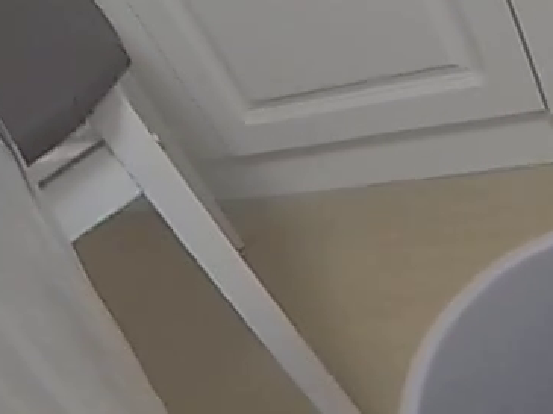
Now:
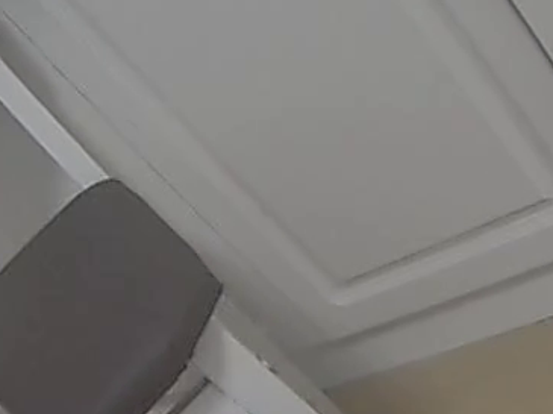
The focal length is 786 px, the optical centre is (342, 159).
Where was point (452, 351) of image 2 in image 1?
[343, 188]
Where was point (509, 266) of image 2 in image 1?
[409, 119]
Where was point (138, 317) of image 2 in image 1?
[53, 73]
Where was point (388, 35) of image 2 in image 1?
out of view
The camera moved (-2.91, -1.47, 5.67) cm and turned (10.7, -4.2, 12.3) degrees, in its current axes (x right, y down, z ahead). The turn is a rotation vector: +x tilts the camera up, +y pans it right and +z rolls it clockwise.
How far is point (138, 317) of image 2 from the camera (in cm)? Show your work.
In image 1: (53, 73)
Lens distortion: too large to triangulate
Estimated depth ≈ 39.6 cm
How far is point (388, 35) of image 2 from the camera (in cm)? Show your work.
In image 1: out of view, so can't triangulate
Estimated depth ≈ 64.8 cm
